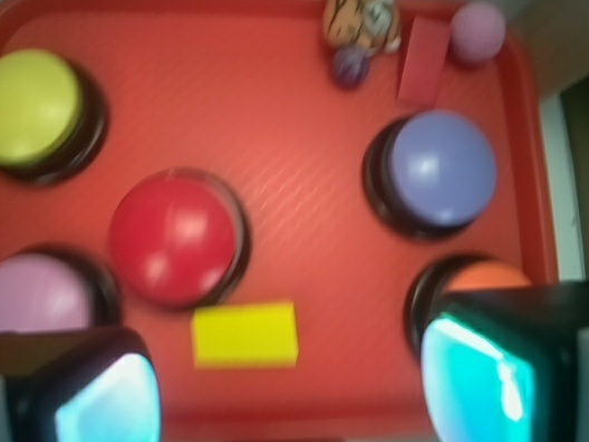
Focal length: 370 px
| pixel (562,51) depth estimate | 24.0 cm |
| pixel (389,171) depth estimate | 23.3 cm |
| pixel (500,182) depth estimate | 27.0 cm |
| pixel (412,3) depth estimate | 26.6 cm |
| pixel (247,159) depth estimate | 25.2 cm |
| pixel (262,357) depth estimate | 22.0 cm |
